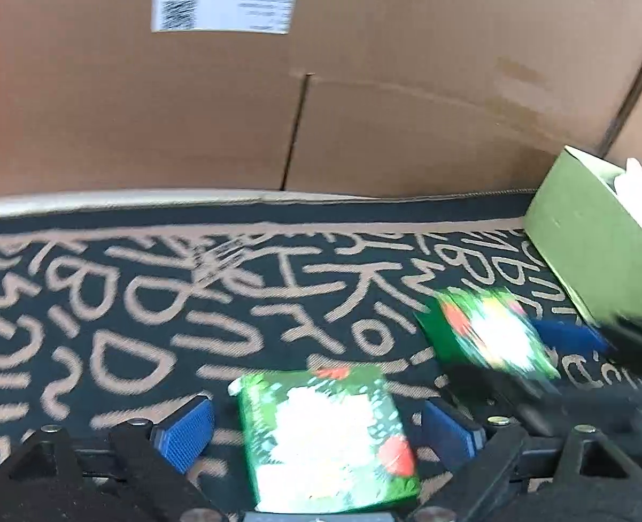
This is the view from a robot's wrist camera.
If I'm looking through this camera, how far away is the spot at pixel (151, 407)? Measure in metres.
0.141 m
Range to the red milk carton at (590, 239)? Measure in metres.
not found
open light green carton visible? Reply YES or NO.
YES
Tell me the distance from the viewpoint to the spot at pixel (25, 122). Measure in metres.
0.223 m
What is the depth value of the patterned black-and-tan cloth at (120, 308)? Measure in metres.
0.173 m
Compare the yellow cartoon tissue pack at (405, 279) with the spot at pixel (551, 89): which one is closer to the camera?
no yellow cartoon tissue pack in this image
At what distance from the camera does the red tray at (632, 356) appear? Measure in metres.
not found
